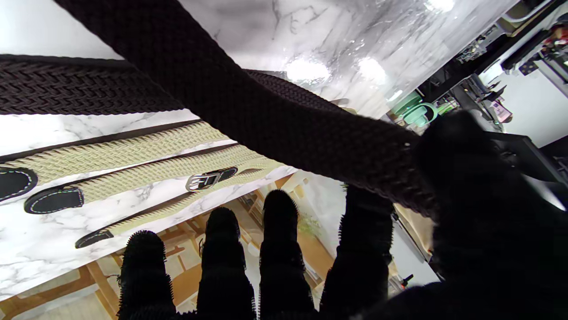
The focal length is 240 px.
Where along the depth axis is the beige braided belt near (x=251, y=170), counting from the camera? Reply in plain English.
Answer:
Its depth is about 42.7 cm.
